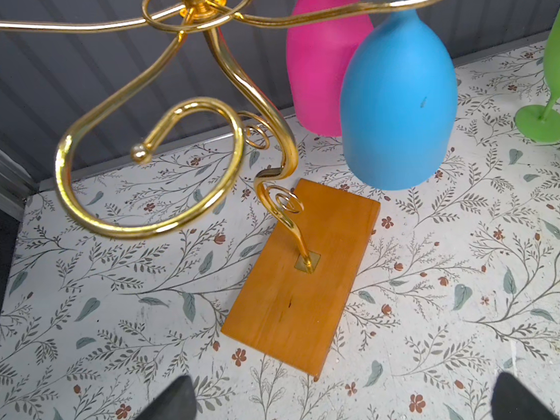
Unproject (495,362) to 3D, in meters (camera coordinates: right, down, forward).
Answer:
(0.229, 0.152, 0.331)

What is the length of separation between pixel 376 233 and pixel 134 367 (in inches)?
12.55

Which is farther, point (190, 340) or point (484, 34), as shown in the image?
point (484, 34)

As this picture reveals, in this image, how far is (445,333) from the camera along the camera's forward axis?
0.357 meters

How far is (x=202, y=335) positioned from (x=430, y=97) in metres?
0.362

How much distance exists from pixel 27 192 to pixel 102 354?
32.5cm

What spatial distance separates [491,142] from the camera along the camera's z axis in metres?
0.466

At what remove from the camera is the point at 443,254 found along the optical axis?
40.2 centimetres

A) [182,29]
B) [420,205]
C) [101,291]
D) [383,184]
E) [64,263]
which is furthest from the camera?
[64,263]

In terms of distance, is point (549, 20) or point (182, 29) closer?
point (182, 29)

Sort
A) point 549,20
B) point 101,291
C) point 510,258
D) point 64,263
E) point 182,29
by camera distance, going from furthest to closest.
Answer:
point 549,20, point 64,263, point 101,291, point 510,258, point 182,29

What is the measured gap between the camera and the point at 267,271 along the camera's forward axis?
0.427 m

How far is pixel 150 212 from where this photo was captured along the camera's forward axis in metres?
0.538

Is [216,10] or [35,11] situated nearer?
[216,10]

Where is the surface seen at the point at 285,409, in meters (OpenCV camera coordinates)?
(0.009, 0.194, 0.365)

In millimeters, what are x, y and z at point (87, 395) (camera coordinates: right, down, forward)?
(-203, 189, 423)

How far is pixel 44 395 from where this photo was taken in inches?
17.11

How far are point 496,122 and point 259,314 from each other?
1.447 ft

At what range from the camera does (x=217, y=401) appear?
15.22 inches

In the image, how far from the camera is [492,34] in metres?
0.575

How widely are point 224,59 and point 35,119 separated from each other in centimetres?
48.3

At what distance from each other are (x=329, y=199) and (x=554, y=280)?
0.290 metres

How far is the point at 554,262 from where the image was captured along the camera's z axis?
1.187 ft
